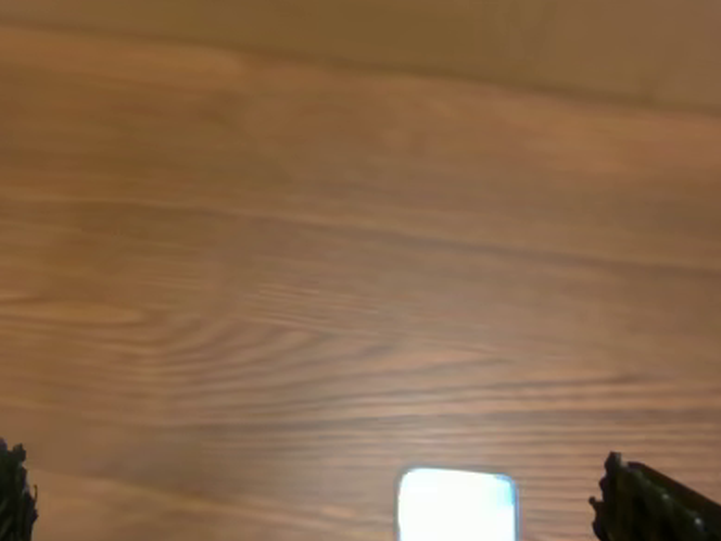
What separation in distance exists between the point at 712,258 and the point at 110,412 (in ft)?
1.599

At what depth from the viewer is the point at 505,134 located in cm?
53.9

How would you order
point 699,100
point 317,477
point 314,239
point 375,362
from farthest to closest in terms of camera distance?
1. point 699,100
2. point 314,239
3. point 375,362
4. point 317,477

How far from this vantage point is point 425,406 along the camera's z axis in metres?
0.438

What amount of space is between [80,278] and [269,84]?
236mm

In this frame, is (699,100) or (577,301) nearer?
(577,301)

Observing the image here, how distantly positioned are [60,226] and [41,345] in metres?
0.097

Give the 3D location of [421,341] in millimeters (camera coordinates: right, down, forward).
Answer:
(45, 54, 457)

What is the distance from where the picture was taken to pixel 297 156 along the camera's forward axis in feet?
1.673

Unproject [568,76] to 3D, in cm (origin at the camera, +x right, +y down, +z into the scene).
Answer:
(18.3, -17.2, 54.6)

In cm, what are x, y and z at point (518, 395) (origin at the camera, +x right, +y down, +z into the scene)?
(11.4, 9.2, 44.9)

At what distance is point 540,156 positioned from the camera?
534 mm

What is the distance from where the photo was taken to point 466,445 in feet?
1.411

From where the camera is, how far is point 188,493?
397 mm

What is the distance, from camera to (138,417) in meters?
0.412

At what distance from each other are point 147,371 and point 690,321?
41.7cm

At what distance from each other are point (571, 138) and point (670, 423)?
250 millimetres

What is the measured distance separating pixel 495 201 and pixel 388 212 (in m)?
0.092

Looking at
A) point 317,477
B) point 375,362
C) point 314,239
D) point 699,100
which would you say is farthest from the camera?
point 699,100

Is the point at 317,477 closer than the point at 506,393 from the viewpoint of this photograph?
Yes

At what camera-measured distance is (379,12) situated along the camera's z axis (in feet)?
1.632

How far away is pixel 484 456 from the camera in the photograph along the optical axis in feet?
1.407
